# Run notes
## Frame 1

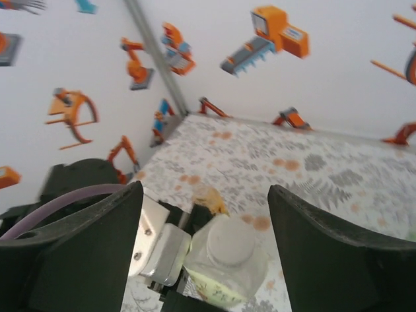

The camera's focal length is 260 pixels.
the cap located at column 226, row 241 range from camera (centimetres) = 20.0
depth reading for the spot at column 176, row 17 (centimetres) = 79.6
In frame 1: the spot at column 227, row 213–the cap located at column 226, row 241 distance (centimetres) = 37.5
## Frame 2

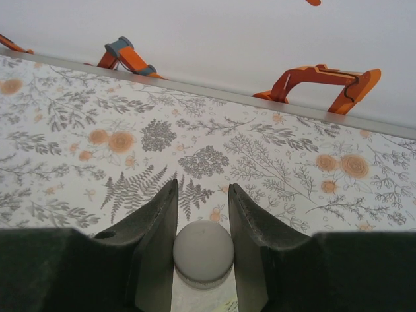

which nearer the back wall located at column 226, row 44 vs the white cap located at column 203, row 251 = white cap
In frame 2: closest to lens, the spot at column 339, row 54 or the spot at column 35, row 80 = spot at column 339, row 54
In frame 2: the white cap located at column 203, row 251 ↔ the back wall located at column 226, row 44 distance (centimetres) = 36.6
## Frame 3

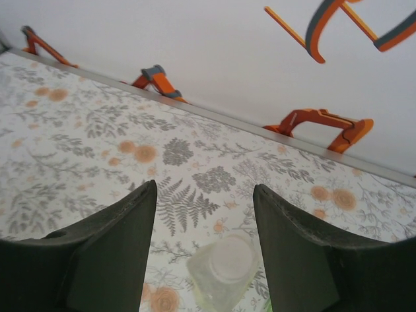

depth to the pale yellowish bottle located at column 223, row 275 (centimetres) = 37.4
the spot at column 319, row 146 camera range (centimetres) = 52.1
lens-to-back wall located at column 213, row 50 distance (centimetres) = 45.8
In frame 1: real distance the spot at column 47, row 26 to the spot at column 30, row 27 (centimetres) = 4.1
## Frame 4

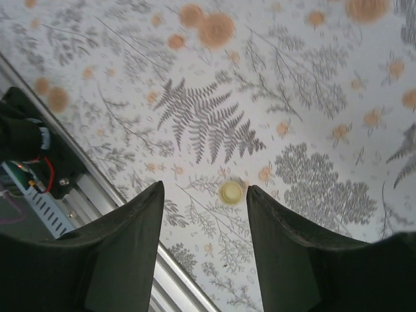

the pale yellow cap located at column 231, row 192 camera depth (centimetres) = 32.7
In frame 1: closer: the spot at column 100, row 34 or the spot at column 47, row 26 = spot at column 47, row 26
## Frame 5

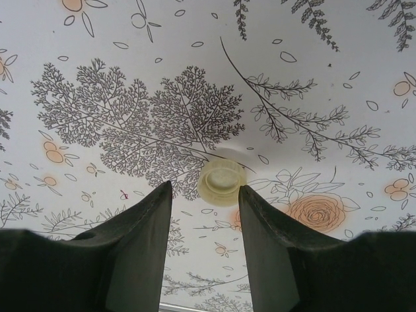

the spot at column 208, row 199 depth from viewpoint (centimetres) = 16.7
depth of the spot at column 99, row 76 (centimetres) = 13.8
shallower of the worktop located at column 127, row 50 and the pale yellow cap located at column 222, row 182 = worktop
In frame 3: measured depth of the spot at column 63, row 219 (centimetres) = 41.7
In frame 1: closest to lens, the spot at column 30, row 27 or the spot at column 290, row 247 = spot at column 290, row 247
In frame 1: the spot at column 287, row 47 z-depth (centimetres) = 66.9
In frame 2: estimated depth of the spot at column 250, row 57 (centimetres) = 41.6
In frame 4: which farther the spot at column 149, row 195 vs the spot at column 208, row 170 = spot at column 208, row 170
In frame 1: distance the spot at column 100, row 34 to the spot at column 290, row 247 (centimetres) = 85.9
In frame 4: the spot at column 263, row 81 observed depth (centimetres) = 31.7
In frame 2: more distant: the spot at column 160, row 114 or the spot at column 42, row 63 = spot at column 42, row 63
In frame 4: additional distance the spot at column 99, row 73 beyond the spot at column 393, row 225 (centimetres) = 10.7
